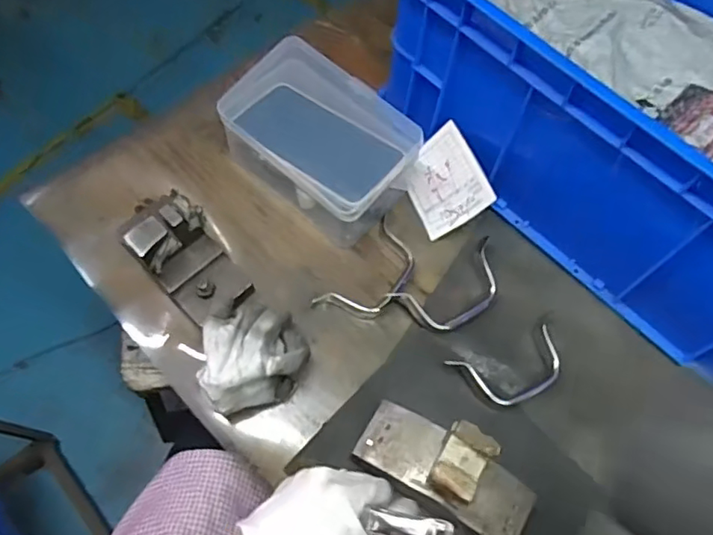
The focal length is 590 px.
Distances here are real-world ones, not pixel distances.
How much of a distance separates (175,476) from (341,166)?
1.148 feet

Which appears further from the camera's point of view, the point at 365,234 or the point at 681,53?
the point at 681,53

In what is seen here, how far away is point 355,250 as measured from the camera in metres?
0.588

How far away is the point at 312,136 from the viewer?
57.9 centimetres

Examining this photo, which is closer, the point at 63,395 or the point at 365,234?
the point at 365,234

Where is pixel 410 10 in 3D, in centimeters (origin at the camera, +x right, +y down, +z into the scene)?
(4.8, -23.0, 53.1)

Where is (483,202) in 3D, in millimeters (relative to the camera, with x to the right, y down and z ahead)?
(123, -64, 578)

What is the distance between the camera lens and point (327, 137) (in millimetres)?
576

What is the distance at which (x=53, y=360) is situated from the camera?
4.397 ft

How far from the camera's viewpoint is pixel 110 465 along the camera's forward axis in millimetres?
1239

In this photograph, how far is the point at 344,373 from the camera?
1.769ft

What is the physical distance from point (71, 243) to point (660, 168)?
0.508 m

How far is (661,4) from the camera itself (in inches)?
27.22

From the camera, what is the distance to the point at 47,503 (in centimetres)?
120.7

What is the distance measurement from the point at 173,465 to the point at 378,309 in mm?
267

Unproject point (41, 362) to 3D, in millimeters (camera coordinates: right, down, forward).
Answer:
(-708, 214, 1333)

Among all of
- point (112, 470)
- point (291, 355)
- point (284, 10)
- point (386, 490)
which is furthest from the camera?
point (284, 10)

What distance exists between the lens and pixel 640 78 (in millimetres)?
668

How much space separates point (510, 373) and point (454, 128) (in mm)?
246

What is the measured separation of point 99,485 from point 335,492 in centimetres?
102.3

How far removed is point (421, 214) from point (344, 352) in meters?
0.170

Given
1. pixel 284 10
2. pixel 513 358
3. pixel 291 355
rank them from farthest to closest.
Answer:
pixel 284 10 → pixel 513 358 → pixel 291 355

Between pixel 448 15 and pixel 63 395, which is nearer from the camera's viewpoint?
pixel 448 15
